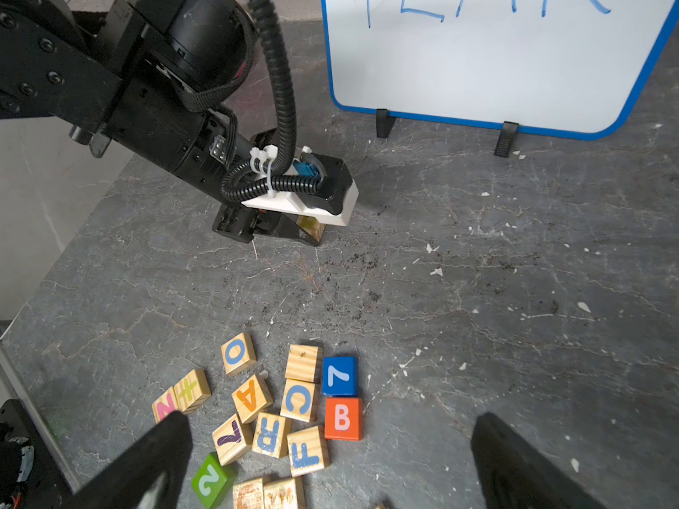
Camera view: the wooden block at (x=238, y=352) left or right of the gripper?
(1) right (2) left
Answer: (2)
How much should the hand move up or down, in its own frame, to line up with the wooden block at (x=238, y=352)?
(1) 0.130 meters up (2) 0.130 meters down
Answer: (2)
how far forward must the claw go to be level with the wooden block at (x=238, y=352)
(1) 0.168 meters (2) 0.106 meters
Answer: (1)
